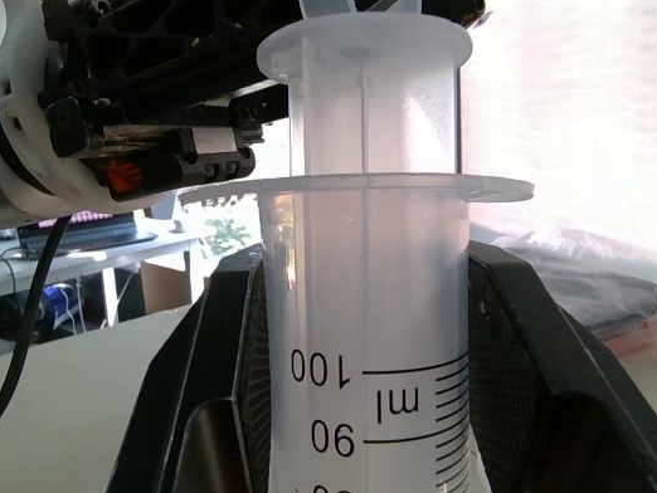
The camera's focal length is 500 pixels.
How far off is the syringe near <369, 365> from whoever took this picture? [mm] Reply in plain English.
From where the picture was taken, the syringe near <369, 365> is about 78 mm away.

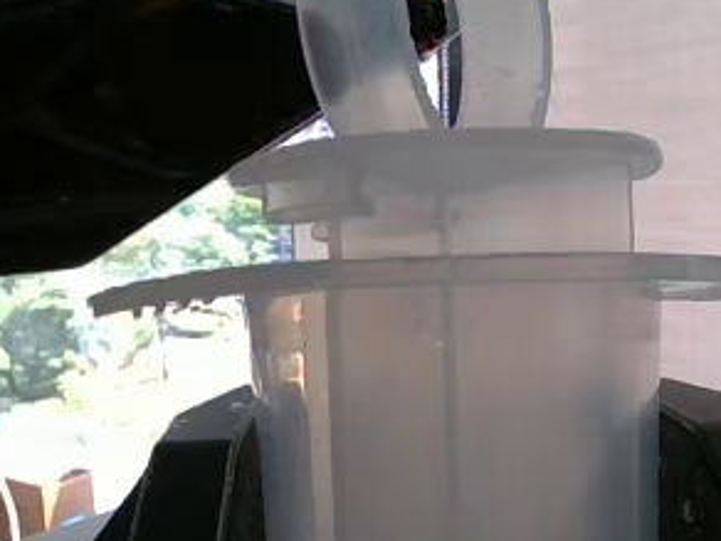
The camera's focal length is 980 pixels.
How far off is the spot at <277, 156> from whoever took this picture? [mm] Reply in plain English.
From where the picture was taken, the spot at <277, 156> is about 81 mm away.

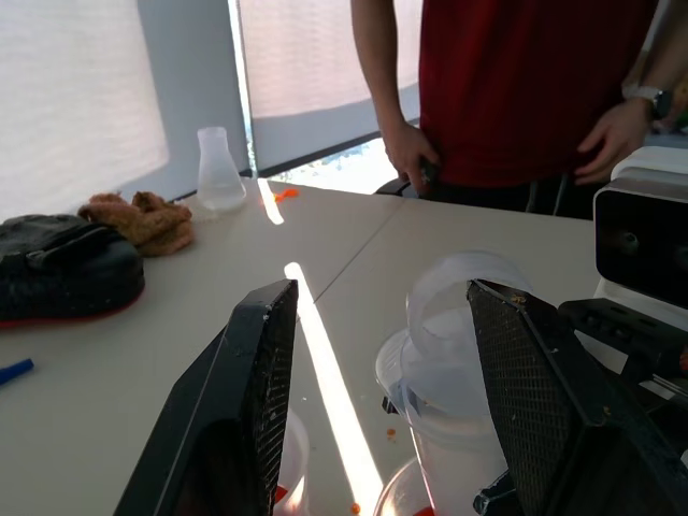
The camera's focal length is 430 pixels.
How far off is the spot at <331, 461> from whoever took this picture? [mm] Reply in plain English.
From where the picture was taken, the spot at <331, 461> is about 301 mm away.

